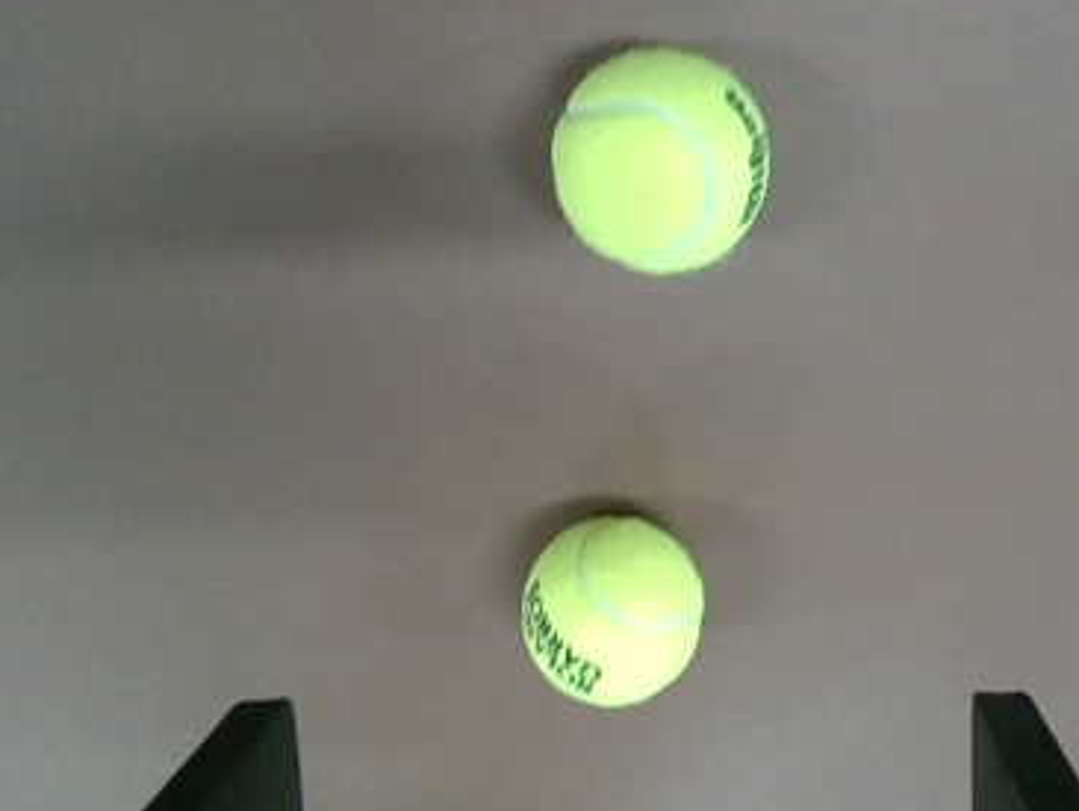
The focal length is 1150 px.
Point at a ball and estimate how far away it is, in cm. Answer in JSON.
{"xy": [661, 140], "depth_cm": 32.6}
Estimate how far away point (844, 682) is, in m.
0.497
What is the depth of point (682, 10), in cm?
36.6
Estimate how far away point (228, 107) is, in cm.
36.7
